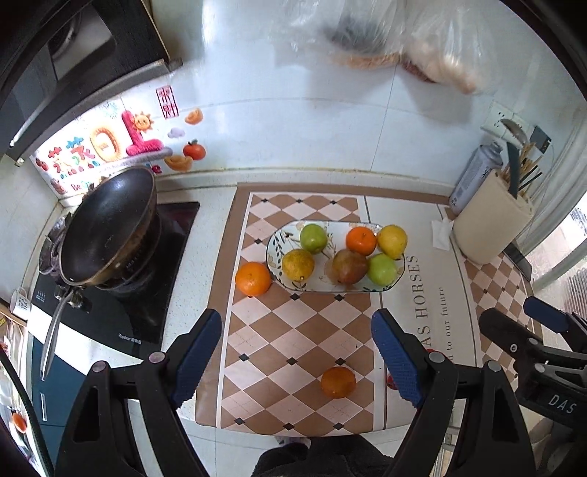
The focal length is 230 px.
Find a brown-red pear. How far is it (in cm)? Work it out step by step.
Location: (349, 265)
Edge pixels: (332, 262), (366, 273)
Apparent size = √((366 − 332)² + (273 − 262)²) = 36 px
Real size ≈ 6.3 cm
Depth = focal length × real size ÷ apparent size = 230 × 6.3 ÷ 36 = 40.2 cm
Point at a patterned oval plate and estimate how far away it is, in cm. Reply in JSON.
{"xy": [278, 239], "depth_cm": 45.4}
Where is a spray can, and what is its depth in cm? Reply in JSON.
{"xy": [473, 176], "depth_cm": 41.6}
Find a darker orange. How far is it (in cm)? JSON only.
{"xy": [338, 382], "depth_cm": 28.7}
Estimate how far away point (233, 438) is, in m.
0.801
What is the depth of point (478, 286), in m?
0.407
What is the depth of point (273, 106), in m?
0.393
